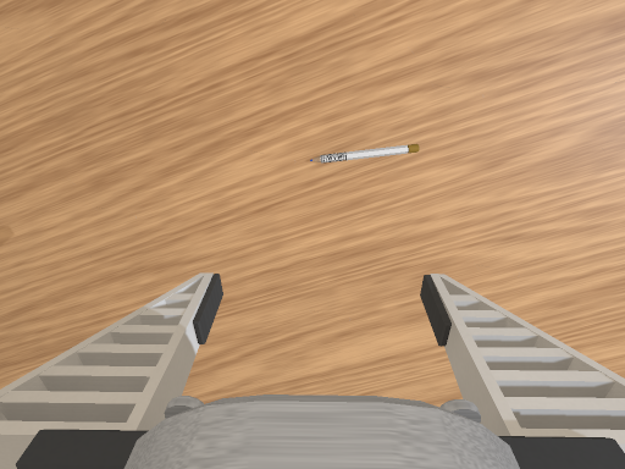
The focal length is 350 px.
From where the picture was taken, the pencil at (366, 153) is about 0.33 m away.
Between the spot at pixel (42, 354) and the spot at pixel (487, 38), the more distant from the lens is the spot at pixel (42, 354).
The straight-line distance between the pencil at (366, 153) and the spot at pixel (29, 222) is 0.37 m.
The distance from the camera to the spot at pixel (29, 222) comes out to 0.38 m.
In this image, the depth of the spot at pixel (82, 209) is roughly 0.37 m.
In the depth comparison of the spot at pixel (624, 183) and the spot at pixel (77, 266), the closer one is the spot at pixel (624, 183).
